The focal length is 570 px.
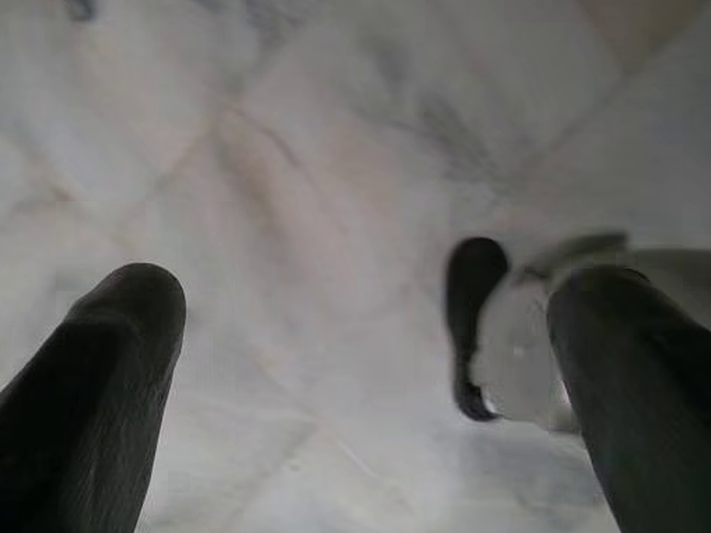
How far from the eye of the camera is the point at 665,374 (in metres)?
0.071

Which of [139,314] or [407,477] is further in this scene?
[407,477]

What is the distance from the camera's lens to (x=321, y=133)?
603 millimetres

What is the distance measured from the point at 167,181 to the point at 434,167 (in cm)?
29.2

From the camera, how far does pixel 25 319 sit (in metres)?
0.629

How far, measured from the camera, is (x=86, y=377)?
0.065 m

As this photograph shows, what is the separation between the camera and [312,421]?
62.1 centimetres

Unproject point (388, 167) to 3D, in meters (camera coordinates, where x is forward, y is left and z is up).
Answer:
(0.601, -0.034, 0.106)

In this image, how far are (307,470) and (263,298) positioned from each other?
7.81 inches

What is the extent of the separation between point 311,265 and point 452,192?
0.169 metres

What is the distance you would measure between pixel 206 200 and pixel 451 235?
10.57 inches

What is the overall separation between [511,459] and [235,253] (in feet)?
1.226

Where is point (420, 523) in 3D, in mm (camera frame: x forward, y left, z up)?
(621, -71, -284)

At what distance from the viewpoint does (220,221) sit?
61.3cm

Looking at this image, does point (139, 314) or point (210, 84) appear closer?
point (139, 314)

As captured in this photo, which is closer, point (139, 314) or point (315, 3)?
point (139, 314)

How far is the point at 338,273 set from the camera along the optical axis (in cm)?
61.1

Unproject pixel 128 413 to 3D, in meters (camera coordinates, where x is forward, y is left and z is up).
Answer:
(0.071, 0.029, -0.019)

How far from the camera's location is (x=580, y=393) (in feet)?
0.306

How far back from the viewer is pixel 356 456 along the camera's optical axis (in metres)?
0.620

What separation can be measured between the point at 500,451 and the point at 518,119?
0.354 metres
